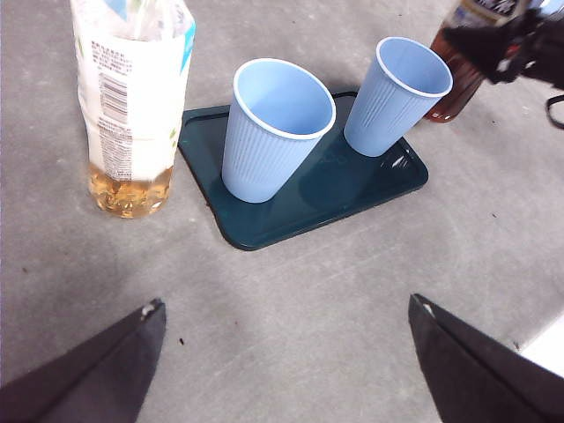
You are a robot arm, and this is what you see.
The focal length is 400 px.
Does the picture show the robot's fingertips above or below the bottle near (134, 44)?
below

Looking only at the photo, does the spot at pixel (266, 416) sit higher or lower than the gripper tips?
lower

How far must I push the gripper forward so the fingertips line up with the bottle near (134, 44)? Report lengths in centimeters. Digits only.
10.9

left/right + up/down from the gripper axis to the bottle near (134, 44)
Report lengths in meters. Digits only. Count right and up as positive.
[-0.077, 0.079]

